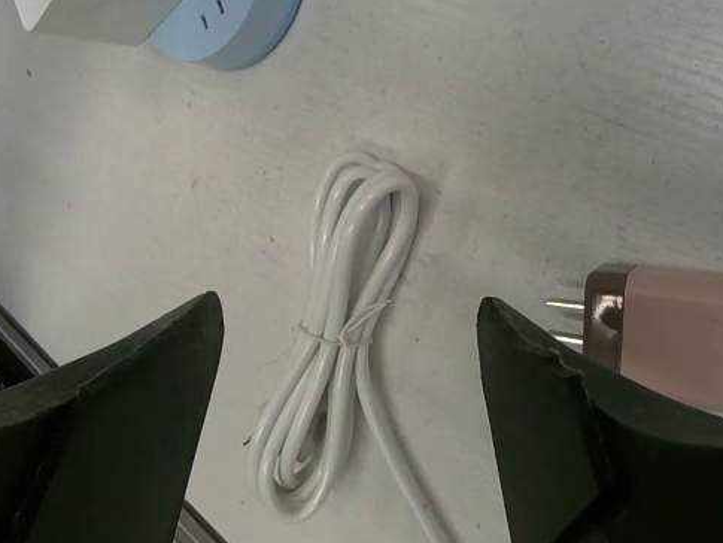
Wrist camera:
Operator: How far away from the fingertips is the plug at pixel column 662, row 325 in m?
Robot: 0.101 m
